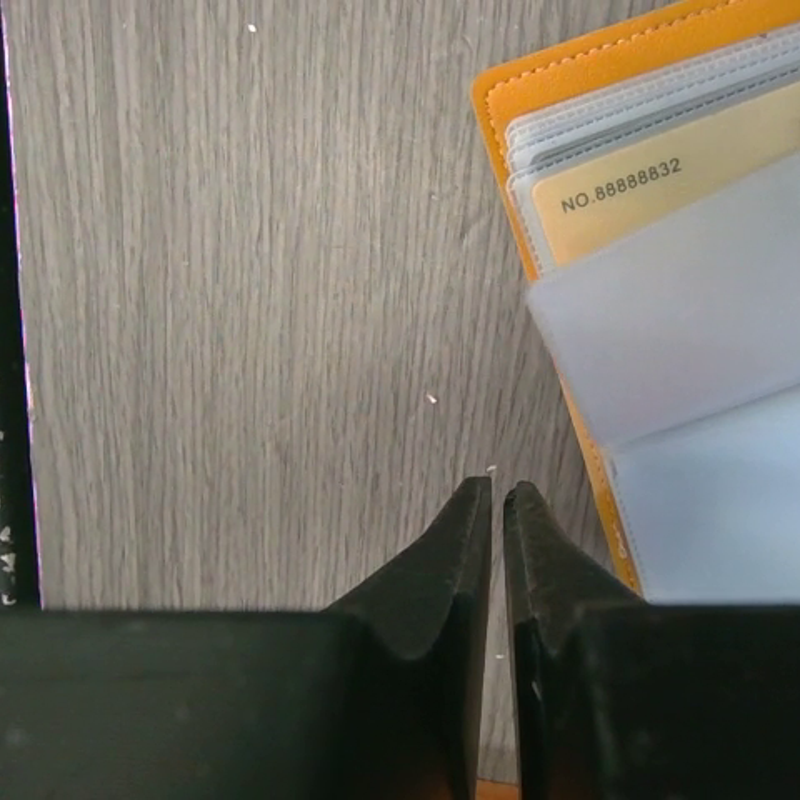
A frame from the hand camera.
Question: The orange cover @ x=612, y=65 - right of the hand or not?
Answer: yes

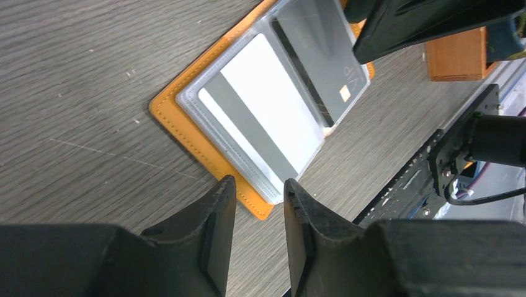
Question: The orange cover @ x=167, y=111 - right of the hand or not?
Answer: no

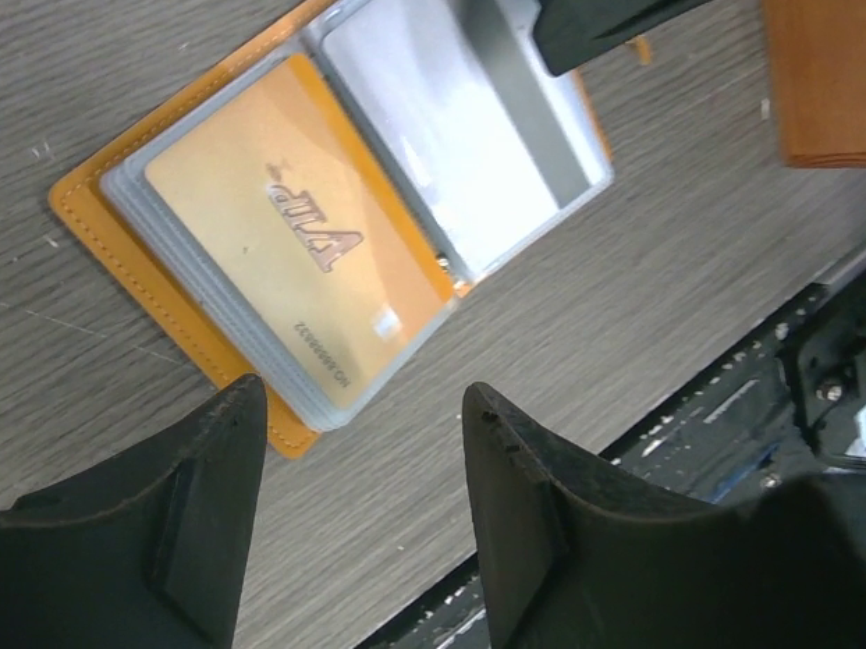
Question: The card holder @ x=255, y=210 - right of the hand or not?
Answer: no

